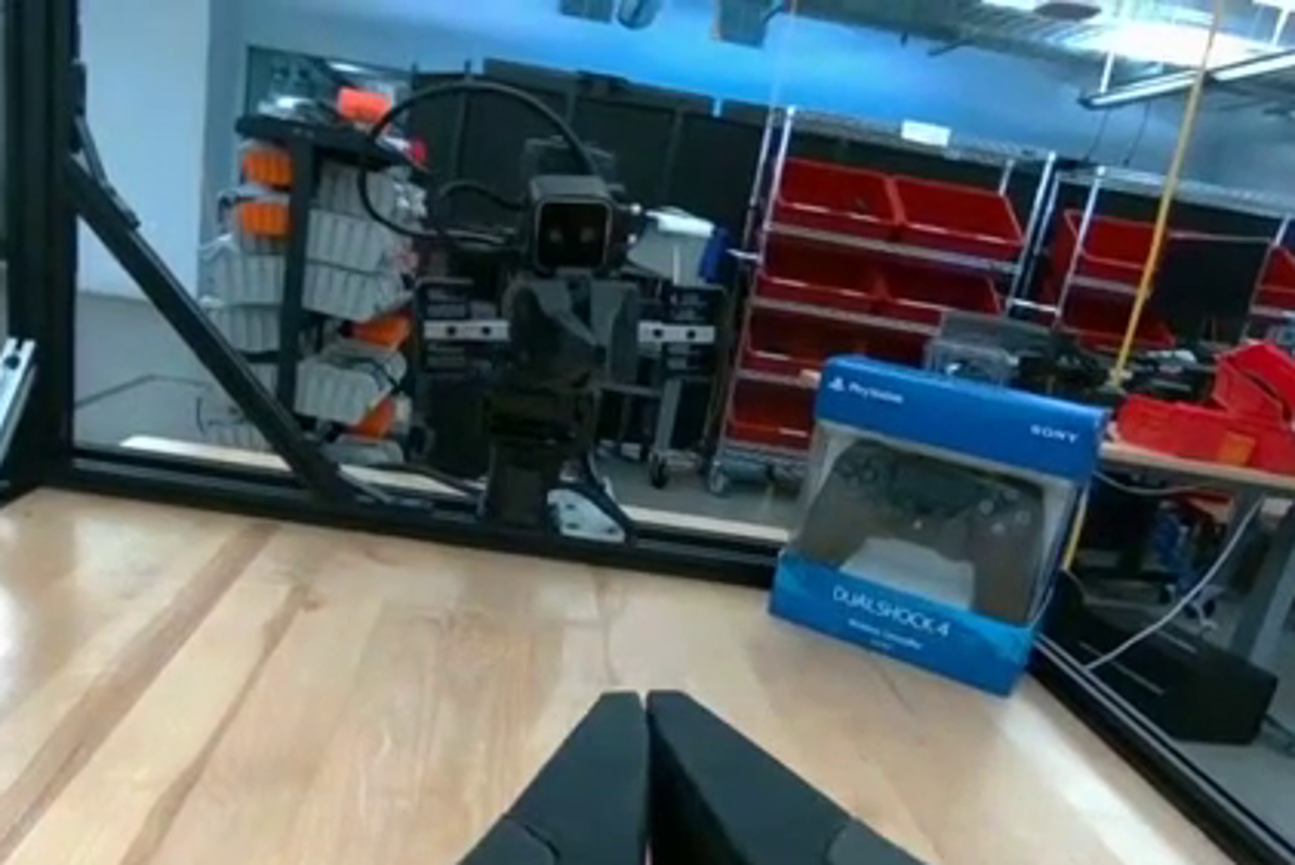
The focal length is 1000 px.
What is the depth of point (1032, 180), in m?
4.05
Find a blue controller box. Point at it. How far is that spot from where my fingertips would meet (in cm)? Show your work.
Where the fingertips would meet: pixel (638, 726), depth ≈ 10.9 cm
Blue controller box: pixel (952, 460), depth ≈ 60.9 cm
Ahead = object depth - fingertip depth = 60.9 - 10.9 = 50.0 cm
Right of the fingertips ≈ 24.1 cm
Down from the fingertips ≈ -7.8 cm
Distance = √(ahead² + right² + down²) = √(50.0² + 24.1² + (-7.8)²) = 56.1 cm
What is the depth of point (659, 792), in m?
0.09
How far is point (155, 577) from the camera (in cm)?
60.1
